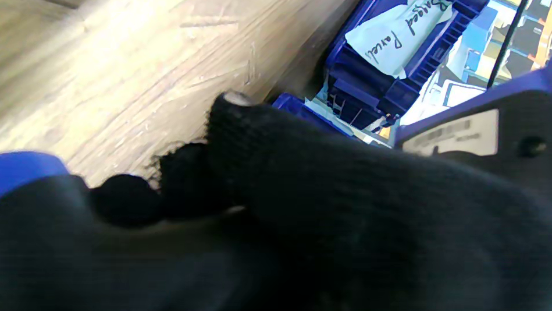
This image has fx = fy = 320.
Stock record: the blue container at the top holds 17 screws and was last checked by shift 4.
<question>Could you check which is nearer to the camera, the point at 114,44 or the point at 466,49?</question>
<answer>The point at 114,44, by the look of it.</answer>
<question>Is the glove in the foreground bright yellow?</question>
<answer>No, it's black.</answer>
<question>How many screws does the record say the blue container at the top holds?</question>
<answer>17 screws</answer>
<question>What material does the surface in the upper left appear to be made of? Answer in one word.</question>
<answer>Wood</answer>
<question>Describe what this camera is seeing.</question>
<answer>A dark, blurry shape that looks like a gloved hand fills much of the lower part of the view. Behind it is a light wooden surface, with blue plastic containers and pale paper labels toward the upper right. Some colorful printed material shows in the upper right corner.</answer>
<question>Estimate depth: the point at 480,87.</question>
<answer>About 79.3 cm from the camera.</answer>
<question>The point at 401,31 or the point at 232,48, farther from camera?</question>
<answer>Probably the point at 401,31.</answer>
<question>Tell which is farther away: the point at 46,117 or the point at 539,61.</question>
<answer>The point at 539,61, it's more distant.</answer>
